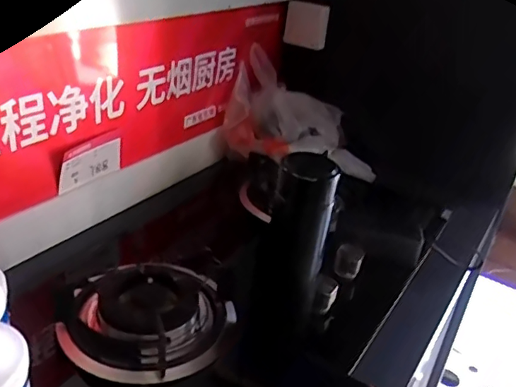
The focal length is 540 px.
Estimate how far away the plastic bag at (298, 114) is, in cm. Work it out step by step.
Opposite edges: (238, 69), (374, 179)
True size ≈ 35.6 cm
Size in the image = √((374 - 238)² + (179 - 69)²) = 175 px
Depth = focal length × true size / size in the image = 540 × 35.6 / 175 = 109.9 cm
